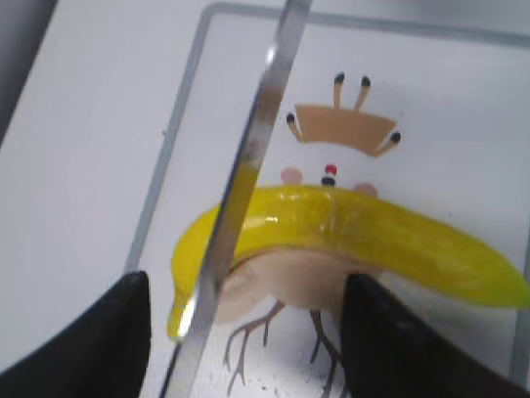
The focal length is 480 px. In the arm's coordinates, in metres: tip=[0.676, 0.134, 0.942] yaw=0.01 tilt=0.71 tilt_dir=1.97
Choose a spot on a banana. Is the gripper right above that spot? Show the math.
Banana: at (390, 239)
Spot straight below the gripper: (328, 320)
Error right in the image ≈ 0.035 m
Error up in the image ≈ 0.039 m
Image right, in the arm's axes = (cos(yaw), sin(yaw)) = (cos(0.01), sin(0.01)) = (1.000, 0.010)
Image up, in the arm's axes = (-sin(yaw), cos(yaw)) = (-0.010, 1.000)
Move = error right · image right + error up · image up = 0.035 · (1.000, 0.010) + 0.039 · (-0.010, 1.000) = (0.035, 0.039) m
New position = tip + move = (0.676, 0.134) + (0.035, 0.039) = (0.711, 0.173) m
Distance to move = √(0.035² + 0.039²) = 0.052 m
Lined up (within 0.02 m)? 0.052 ≥ 0.02, so no
